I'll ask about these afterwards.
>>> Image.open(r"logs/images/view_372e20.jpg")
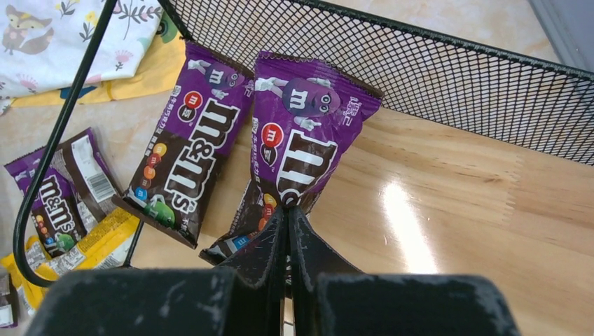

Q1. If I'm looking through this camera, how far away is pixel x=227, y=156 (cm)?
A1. 18.8 centimetres.

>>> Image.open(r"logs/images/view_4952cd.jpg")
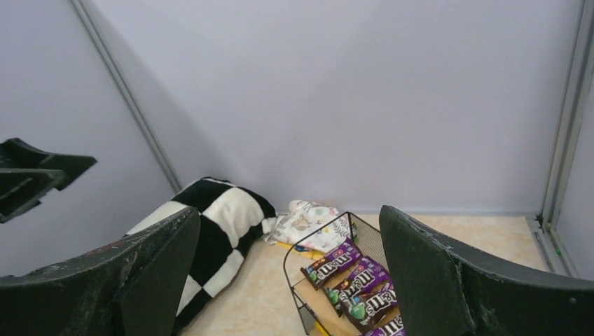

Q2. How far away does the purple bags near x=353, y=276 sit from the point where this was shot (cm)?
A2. 52.7 centimetres.

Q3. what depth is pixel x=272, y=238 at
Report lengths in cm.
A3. 92.7 centimetres.

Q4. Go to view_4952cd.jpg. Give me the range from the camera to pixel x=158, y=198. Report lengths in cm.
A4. 114.0 centimetres.

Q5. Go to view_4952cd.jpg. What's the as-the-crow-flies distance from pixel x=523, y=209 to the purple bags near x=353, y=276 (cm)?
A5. 59.3 centimetres.

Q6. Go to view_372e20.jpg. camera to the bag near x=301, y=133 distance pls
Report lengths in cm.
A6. 13.5 centimetres.

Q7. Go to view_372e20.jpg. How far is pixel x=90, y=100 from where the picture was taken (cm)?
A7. 39.1 centimetres.

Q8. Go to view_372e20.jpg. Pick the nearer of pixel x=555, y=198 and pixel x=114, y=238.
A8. Pixel x=555, y=198.

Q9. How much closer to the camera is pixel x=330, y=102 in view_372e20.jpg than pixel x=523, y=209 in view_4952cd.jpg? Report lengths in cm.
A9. 67.5 centimetres.

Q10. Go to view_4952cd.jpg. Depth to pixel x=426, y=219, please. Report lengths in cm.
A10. 86.4 centimetres.

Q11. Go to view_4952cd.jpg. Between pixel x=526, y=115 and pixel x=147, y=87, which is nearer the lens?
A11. Pixel x=526, y=115.

